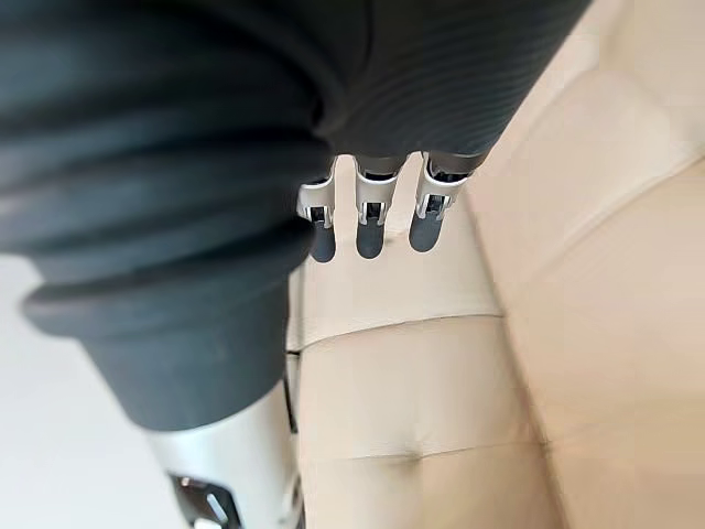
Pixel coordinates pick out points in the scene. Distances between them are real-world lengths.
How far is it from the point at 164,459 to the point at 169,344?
0.029 m

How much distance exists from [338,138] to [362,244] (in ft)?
0.411

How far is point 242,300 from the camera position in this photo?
0.188 feet

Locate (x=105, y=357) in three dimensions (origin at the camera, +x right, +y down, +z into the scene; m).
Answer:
(-0.040, 0.013, 0.056)

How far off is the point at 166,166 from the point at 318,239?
120 mm

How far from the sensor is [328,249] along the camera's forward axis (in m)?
0.173

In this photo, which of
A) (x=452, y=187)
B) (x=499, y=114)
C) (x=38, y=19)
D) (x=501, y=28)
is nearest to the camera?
(x=38, y=19)

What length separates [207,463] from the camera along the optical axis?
0.213 feet

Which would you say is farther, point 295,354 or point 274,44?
point 295,354

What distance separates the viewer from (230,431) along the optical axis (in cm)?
6.4

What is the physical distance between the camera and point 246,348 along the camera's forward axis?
0.202ft

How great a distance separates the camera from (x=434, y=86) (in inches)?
2.65

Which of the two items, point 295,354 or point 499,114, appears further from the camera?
point 295,354

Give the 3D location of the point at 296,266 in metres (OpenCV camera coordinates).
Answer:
(-0.009, -0.003, 0.064)

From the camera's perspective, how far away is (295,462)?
0.084 meters

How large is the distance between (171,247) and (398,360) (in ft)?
1.837

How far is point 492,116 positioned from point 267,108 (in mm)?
55

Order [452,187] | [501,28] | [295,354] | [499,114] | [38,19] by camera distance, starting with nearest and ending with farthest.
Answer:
[38,19]
[501,28]
[499,114]
[452,187]
[295,354]

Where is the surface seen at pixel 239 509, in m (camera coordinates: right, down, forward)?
(-0.022, 0.049, 0.071)

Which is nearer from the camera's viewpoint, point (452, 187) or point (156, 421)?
point (156, 421)

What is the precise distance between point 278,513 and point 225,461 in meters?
0.024

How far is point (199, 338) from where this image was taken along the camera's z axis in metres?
0.056

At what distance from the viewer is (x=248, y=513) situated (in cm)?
7.2
